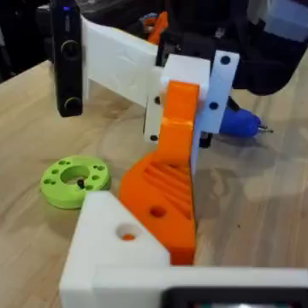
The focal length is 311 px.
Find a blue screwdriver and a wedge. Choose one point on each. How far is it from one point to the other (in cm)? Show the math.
Blue screwdriver: at (240, 126), depth ≈ 47.7 cm
Wedge: at (169, 192), depth ≈ 16.5 cm
Difference in the image plane ≈ 12.9 cm
Depth difference = 47.7 − 16.5 = 31.2 cm
Distance = √(difference in the image plane² + depth difference²) = √(12.9² + 31.2²) = 33.8 cm
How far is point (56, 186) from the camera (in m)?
0.390
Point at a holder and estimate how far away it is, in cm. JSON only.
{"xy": [70, 194], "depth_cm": 37.8}
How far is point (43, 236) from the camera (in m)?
0.354
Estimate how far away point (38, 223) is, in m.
0.368
